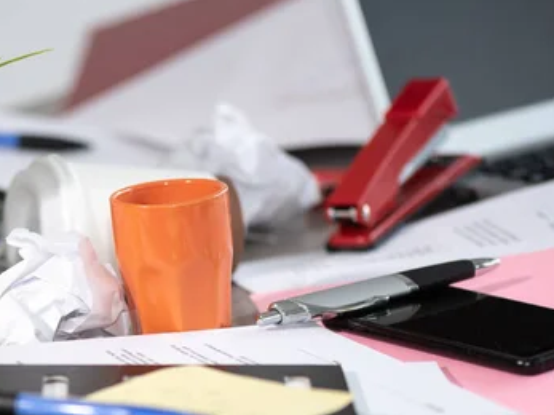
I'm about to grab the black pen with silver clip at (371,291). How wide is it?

13 mm

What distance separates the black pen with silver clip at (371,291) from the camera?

920 mm

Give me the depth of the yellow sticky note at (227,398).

761 mm

